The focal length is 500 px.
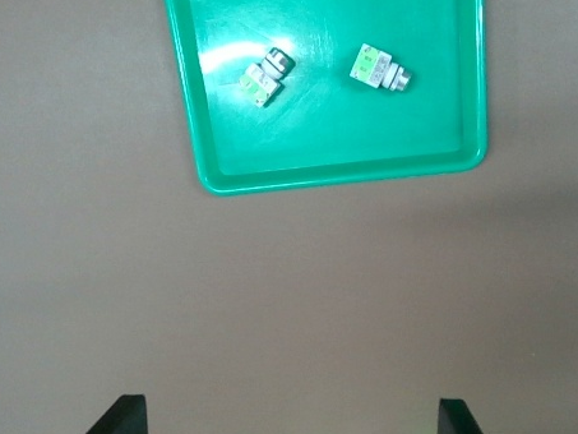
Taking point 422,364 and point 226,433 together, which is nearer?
point 422,364

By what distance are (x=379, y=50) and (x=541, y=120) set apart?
8.05 inches

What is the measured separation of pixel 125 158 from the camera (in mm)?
630

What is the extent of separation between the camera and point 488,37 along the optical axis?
0.54 metres

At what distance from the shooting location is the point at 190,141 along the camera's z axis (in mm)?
615

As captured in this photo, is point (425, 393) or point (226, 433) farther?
point (226, 433)

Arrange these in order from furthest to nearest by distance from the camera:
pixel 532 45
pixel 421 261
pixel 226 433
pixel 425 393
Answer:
pixel 226 433 > pixel 425 393 > pixel 421 261 > pixel 532 45

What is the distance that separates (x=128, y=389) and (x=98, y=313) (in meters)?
0.12

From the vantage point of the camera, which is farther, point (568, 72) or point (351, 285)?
point (351, 285)

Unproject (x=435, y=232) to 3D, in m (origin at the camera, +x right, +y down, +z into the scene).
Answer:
(0.183, 0.020, 0.606)

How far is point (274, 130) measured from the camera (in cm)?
59.9

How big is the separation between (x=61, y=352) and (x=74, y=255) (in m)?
0.15

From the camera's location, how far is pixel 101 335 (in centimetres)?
70.1

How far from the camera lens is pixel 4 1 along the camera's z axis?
1.963 ft

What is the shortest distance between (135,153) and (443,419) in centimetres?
55.8

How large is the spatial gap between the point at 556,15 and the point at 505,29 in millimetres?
55

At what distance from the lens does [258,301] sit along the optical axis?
0.66 metres

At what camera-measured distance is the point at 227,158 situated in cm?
61.5

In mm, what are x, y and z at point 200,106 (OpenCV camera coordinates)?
(-102, -129, 595)

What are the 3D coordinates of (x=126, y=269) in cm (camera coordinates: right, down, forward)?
(-21.4, 7.1, 67.0)

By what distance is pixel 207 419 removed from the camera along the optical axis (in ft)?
2.35

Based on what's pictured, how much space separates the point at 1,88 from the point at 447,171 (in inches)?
21.33

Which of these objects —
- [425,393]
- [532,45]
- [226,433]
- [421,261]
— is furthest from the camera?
[226,433]
